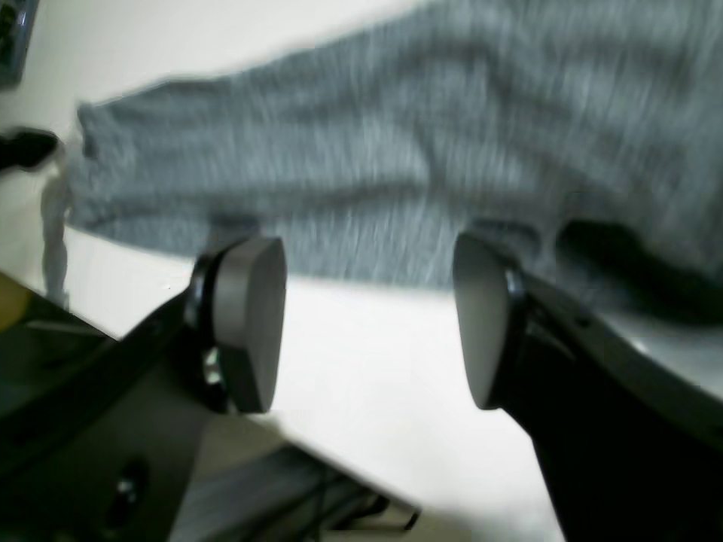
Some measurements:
is the point at column 440, row 382 closer than 10cm to the camera
No
Depth to the point at column 94, row 232, please. Use cm. Number only.
42.4
I'd like to know which is nearer the camera: the point at column 515, row 309 or the point at column 415, row 333.
point at column 515, row 309
What depth would a depth sensor at the camera report for the point at column 330, row 263? Use cm. Number only.
25.3
